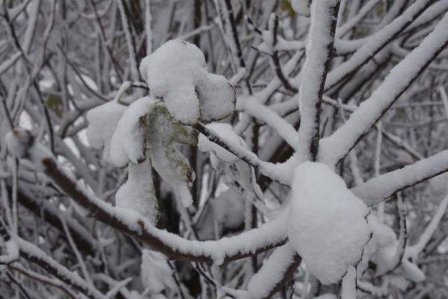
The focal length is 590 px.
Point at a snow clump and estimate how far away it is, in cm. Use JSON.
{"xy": [326, 221], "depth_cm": 68.0}
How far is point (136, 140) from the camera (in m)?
0.775
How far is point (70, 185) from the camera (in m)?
0.567
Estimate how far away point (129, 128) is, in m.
0.780
